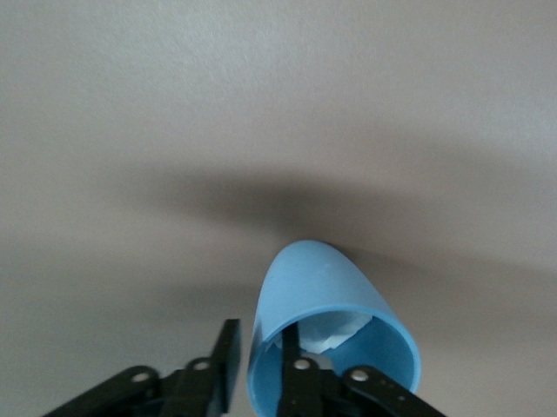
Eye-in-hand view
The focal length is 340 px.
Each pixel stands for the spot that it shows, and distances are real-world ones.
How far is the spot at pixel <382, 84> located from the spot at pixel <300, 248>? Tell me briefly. About 12.1 cm apart.
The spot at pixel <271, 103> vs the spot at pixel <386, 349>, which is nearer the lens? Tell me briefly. It looks like the spot at pixel <386, 349> is nearer.
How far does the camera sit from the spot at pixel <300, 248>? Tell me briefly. 22.9 cm from the camera.
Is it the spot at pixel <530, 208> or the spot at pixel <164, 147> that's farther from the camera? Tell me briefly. That would be the spot at pixel <530, 208>.
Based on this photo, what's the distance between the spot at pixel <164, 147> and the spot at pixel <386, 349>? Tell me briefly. ~18.1 cm
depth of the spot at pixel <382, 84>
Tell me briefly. Somewhere near 22.0 cm.
